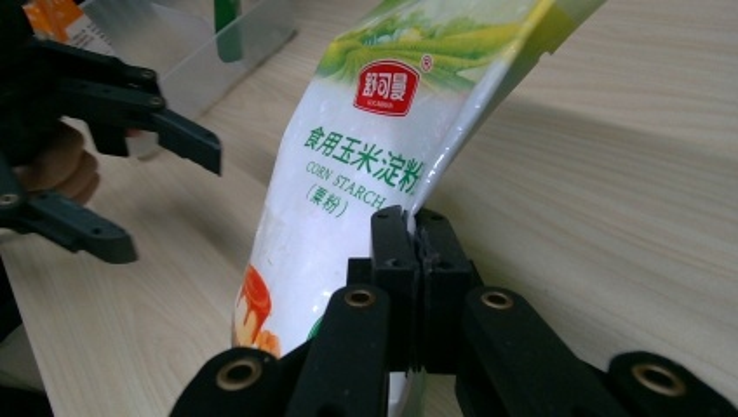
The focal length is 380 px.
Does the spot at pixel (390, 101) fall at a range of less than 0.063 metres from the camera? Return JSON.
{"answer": false}
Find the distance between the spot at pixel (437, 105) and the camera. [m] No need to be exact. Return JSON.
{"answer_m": 0.11}
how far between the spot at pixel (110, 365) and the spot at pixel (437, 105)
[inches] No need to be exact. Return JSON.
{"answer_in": 10}
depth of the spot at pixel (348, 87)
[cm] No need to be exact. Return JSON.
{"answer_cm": 16}
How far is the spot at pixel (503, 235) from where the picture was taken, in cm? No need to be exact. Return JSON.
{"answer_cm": 20}
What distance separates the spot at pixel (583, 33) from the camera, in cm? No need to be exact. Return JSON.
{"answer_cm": 27}
